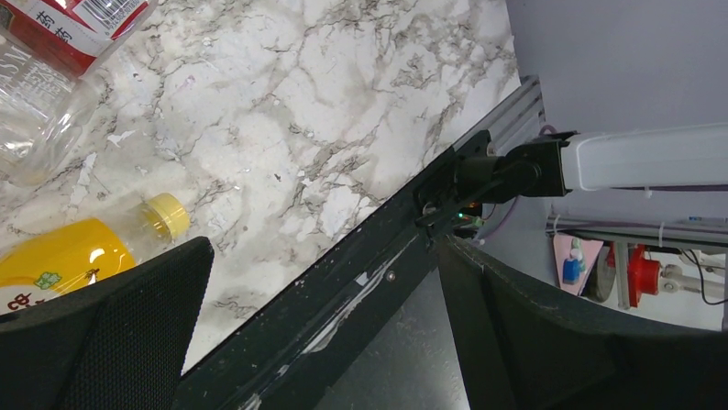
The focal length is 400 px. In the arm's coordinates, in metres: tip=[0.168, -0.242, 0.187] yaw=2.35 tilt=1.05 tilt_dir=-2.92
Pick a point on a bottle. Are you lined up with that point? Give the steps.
Bottle: pixel (78, 254)
Spot straight below the gripper: (176, 215)
Error right in the image ≈ -0.057 m
Error up in the image ≈ -0.017 m
Image right, in the arm's axes = (cos(yaw), sin(yaw)) = (cos(2.35), sin(2.35)) = (-0.703, 0.711)
Image up, in the arm's axes = (-sin(yaw), cos(yaw)) = (-0.711, -0.703)
Move = error right · image right + error up · image up = -0.057 · (-0.703, 0.711) + (-0.017) · (-0.711, -0.703) = (0.052, -0.029) m
Goal = tip + move = (0.168, -0.242) + (0.052, -0.029) = (0.220, -0.271) m
Length of the move = √(0.052² + (-0.029)²) = 0.060 m
Lined up (within 0.02 m)? 0.060 ≥ 0.02, so no
